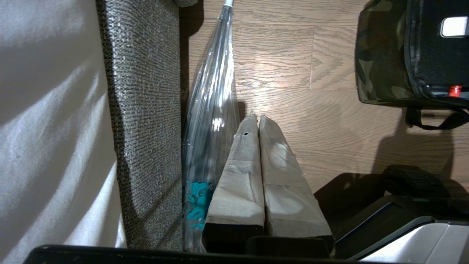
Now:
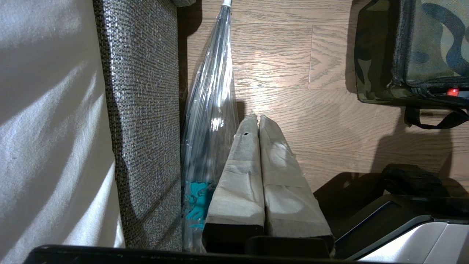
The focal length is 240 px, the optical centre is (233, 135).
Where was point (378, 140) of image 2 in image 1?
[379, 141]
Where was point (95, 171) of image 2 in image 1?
[98, 170]
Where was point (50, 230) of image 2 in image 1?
[52, 229]
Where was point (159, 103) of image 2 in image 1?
[161, 103]
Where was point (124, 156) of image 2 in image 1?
[125, 155]
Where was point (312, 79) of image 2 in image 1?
[314, 80]
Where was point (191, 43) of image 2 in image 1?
[192, 43]
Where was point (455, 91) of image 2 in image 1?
[456, 92]
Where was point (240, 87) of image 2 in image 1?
[241, 87]
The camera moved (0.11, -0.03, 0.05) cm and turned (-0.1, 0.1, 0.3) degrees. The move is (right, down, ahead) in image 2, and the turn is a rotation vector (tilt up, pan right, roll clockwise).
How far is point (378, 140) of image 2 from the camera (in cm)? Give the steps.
Same point in image 1: (379, 141)
Lens distortion: small
Corrected for the turn = (379, 141) rotated by (0.1, -0.1, -0.3) degrees = (378, 140)
Parallax in x = 378 - 378 = 0 px, too small to triangulate
Estimated depth: about 53.7 cm
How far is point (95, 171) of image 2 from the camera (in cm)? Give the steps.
Same point in image 1: (98, 170)
Lens distortion: small
Corrected for the turn = (98, 170) rotated by (0.1, -0.1, -0.3) degrees = (98, 170)
Parallax in x = 98 - 95 = 3 px, too small to triangulate
Estimated depth: about 19.1 cm
